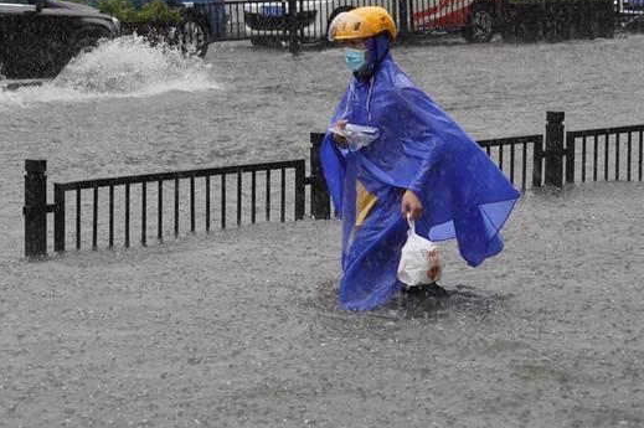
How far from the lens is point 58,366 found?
27.3 ft

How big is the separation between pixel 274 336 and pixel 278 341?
118 mm

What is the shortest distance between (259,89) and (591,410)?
13.9 metres

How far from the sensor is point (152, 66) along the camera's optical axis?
71.2ft

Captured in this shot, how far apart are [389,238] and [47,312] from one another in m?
1.70

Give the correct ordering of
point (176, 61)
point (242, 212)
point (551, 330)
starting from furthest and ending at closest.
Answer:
1. point (176, 61)
2. point (242, 212)
3. point (551, 330)

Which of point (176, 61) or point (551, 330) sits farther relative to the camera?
point (176, 61)

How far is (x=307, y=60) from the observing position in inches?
986

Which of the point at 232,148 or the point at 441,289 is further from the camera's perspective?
the point at 232,148

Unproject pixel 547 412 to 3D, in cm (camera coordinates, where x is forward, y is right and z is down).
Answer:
(761, 86, 76)

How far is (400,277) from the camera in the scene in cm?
931

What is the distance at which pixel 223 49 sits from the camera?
26617 mm

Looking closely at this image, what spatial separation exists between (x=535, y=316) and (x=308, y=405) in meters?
2.17

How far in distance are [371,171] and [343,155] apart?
0.22m

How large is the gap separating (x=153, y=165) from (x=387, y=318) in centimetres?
613

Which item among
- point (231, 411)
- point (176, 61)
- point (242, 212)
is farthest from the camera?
point (176, 61)

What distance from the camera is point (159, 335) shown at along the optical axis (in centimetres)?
903

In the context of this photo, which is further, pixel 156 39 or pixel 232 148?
pixel 156 39

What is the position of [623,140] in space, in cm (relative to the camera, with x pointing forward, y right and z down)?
(1766, 269, -66)

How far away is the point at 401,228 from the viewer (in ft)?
30.7

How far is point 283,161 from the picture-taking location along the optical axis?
11331 millimetres

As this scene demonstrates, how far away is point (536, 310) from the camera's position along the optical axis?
31.8 feet

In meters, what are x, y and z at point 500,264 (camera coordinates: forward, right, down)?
(11.02, 0.99, 0.28)
